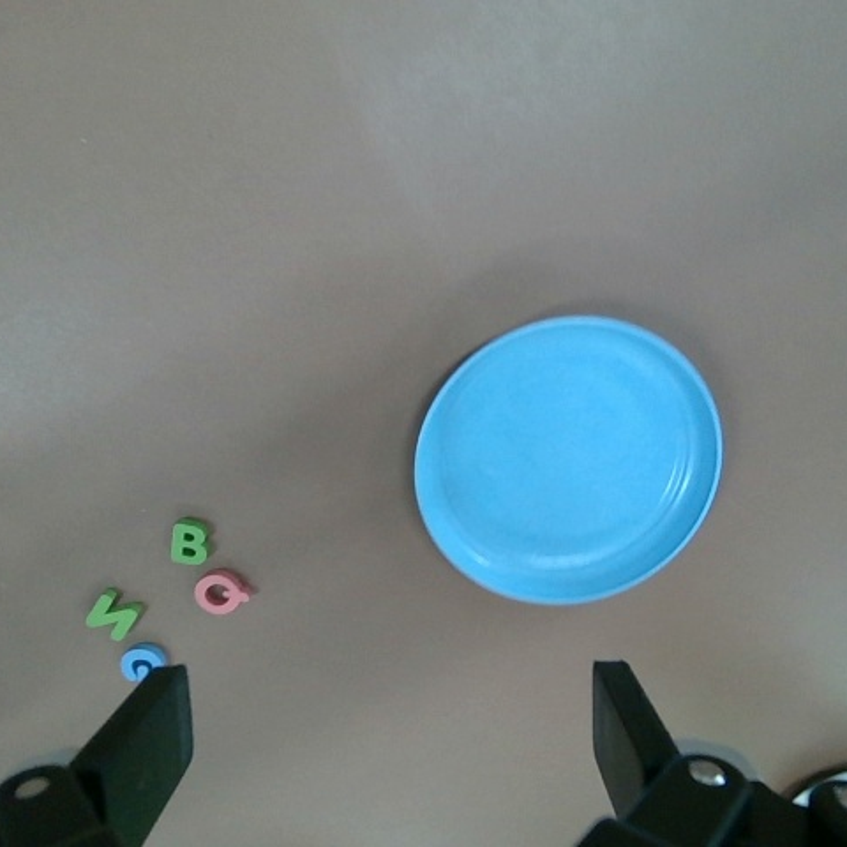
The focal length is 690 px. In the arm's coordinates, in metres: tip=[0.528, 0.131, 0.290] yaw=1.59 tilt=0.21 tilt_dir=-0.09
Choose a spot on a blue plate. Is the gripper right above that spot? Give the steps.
Blue plate: at (570, 442)
Going straight down, the gripper lands at: (425, 371)
Gap right in the picture ~ 0.095 m
Gap up in the picture ~ -0.048 m
Picture right, in the arm's axes = (cos(yaw), sin(yaw)) = (cos(1.59), sin(1.59)) = (-0.019, 1.000)
Picture up, in the arm's axes = (-sin(yaw), cos(yaw)) = (-1.000, -0.019)
Move = gap right * picture right + gap up * picture up = 0.095 * (-0.019, 1.000) + (-0.048) * (-1.000, -0.019) = (0.046, 0.096) m
Goal = tip + move = (0.528, 0.131) + (0.046, 0.096) = (0.574, 0.227) m
Distance to move = sqrt(0.046**2 + 0.096**2) = 0.106 m
Lined up (within 0.02 m)? 0.106 >= 0.02, so no
